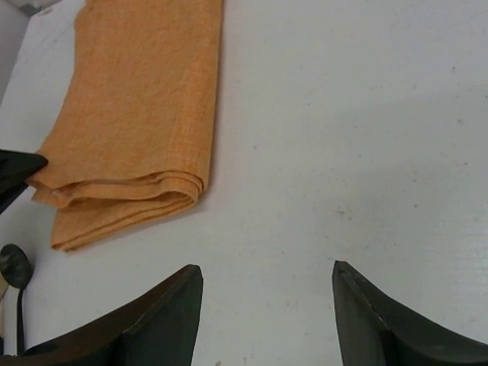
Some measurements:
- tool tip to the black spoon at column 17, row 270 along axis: 16.6 centimetres
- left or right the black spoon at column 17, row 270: left
